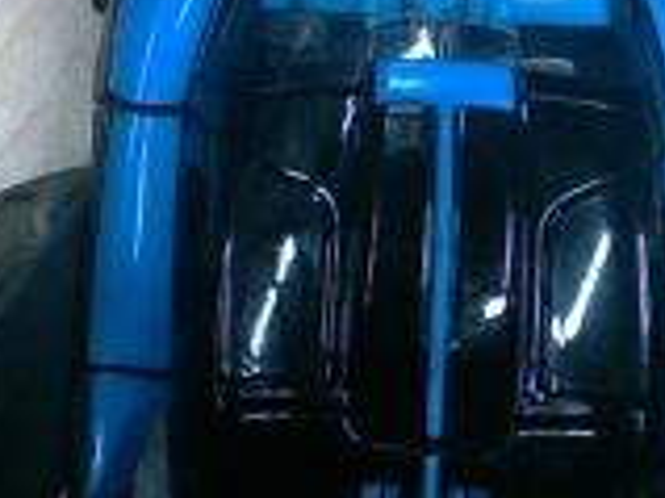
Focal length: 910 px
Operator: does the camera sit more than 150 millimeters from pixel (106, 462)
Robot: No
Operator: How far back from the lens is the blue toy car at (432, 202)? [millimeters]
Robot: 76 millimeters
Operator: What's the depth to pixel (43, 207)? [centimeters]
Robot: 8.2 centimeters
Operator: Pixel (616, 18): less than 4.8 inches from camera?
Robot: Yes
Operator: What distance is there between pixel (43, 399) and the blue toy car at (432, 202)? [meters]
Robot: 0.037 meters
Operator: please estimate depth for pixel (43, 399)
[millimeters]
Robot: 77 millimeters
